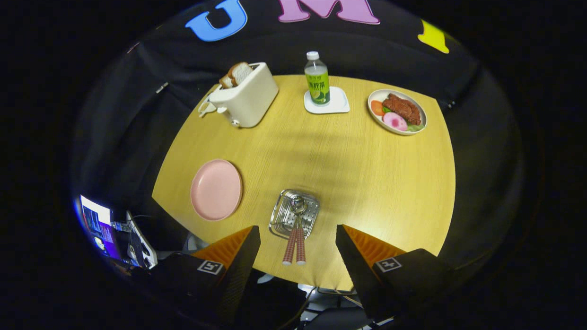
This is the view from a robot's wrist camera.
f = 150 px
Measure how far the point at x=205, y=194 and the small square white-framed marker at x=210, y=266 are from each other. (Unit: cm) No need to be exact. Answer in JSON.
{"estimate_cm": 44}

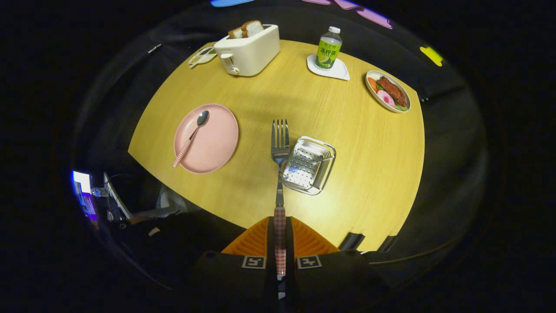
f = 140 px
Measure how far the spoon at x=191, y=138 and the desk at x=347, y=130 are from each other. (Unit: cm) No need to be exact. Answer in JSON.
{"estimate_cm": 42}

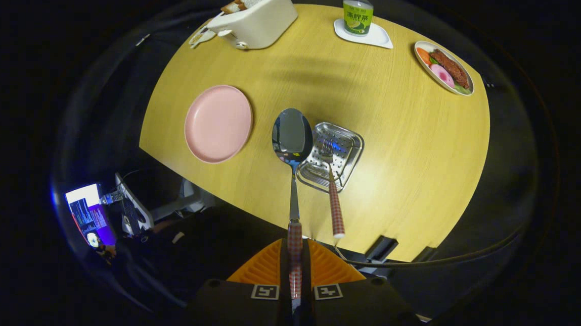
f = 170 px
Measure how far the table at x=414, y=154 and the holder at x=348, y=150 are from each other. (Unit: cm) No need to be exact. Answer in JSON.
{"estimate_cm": 15}

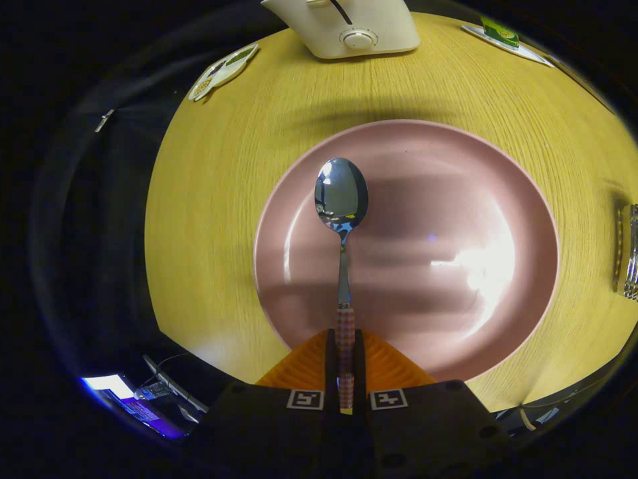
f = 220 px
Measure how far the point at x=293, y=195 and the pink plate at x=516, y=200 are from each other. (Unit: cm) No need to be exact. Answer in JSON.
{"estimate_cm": 16}

